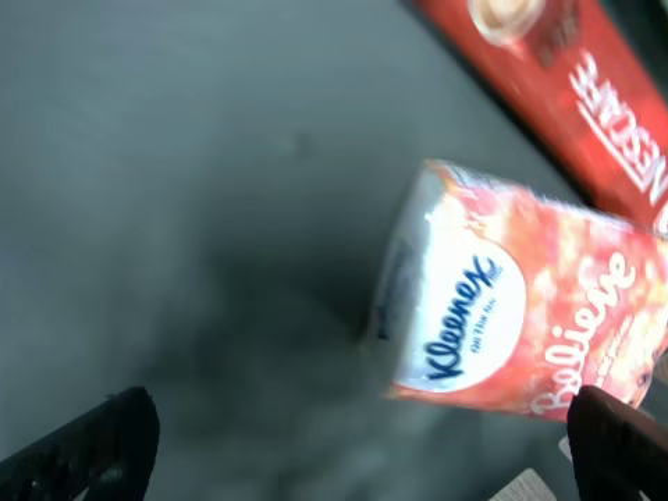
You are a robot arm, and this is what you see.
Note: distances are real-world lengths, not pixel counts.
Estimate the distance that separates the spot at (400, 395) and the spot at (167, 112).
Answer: 8.0cm
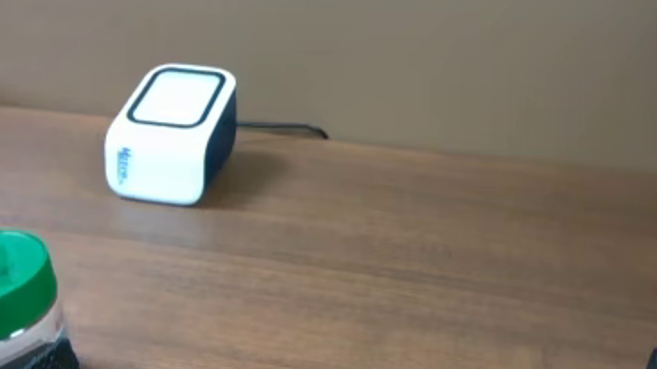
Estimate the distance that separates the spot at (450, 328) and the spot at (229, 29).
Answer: 39.3cm
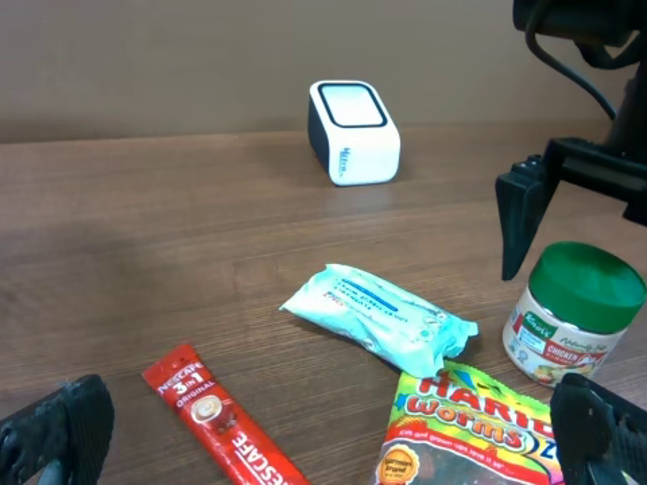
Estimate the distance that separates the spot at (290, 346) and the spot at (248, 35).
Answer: 41.5cm
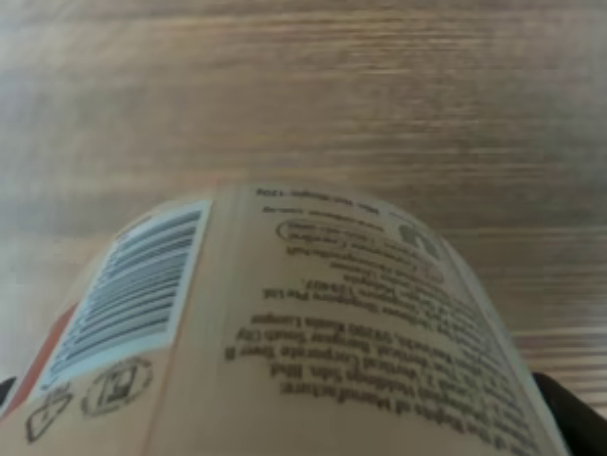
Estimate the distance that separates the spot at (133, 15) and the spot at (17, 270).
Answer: 9.0cm
